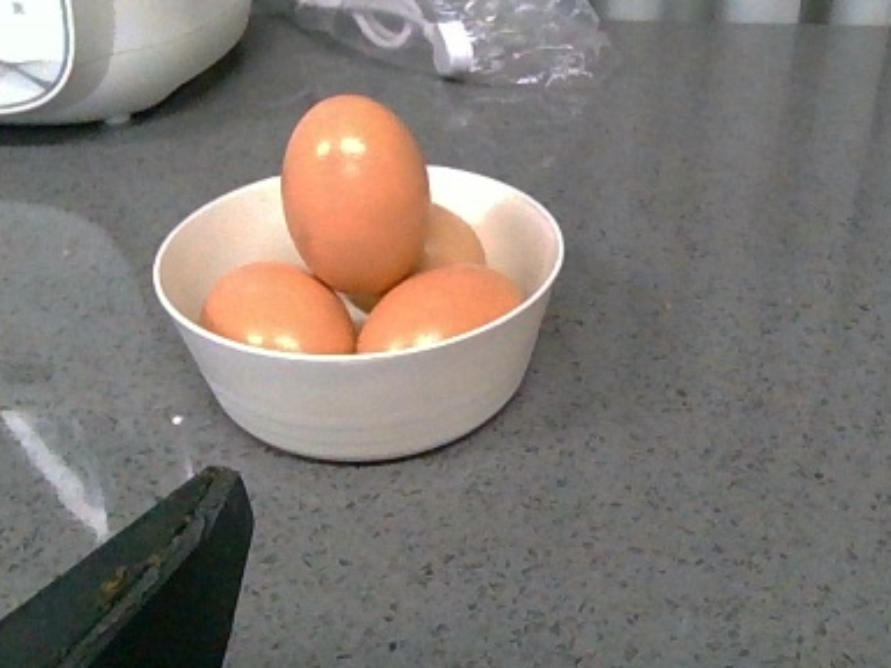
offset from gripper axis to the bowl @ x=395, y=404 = left by 4 cm; down by 8 cm
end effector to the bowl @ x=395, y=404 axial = 12 cm
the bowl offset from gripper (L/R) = left by 4 cm
